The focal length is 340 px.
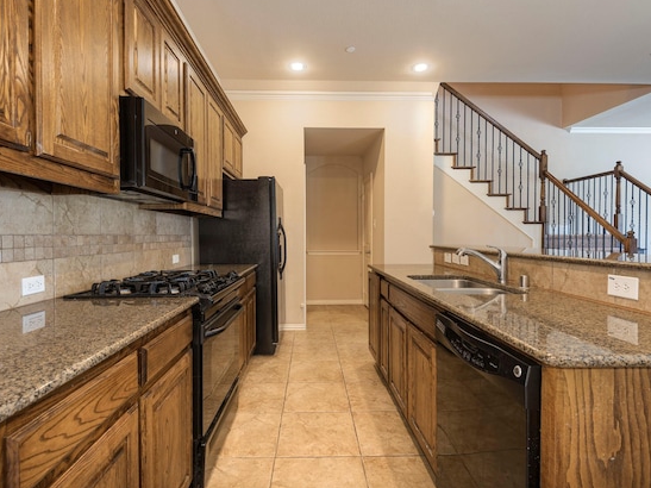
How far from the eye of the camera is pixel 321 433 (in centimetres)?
205

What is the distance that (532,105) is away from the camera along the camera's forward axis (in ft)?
19.5

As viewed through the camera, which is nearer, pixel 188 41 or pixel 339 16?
pixel 188 41

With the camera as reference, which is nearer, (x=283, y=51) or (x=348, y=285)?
(x=283, y=51)

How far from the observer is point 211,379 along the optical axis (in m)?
1.69

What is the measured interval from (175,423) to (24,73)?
1278mm

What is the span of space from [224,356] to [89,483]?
1.12 meters

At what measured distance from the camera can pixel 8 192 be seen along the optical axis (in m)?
1.25

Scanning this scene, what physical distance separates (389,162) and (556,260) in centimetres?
273

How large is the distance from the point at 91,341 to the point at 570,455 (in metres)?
1.25

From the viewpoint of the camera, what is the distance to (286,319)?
13.5 ft

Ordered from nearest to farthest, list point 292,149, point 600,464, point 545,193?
point 600,464, point 292,149, point 545,193

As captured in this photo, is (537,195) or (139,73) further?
(537,195)

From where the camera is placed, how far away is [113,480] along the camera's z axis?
0.91 meters

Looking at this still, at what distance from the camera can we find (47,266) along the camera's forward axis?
143cm

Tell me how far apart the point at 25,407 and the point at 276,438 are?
5.45 ft

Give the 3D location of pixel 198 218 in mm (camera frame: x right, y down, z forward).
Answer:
(-1269, -256, 3296)

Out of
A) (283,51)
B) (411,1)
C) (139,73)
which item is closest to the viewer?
(139,73)

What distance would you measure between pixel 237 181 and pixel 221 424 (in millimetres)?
2115

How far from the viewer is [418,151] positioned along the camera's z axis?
415 cm

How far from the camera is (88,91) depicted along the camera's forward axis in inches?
47.6

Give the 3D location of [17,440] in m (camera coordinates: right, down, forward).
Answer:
(-0.56, 0.36, 0.60)

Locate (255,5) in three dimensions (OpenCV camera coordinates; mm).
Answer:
(-548, -1854, 2572)
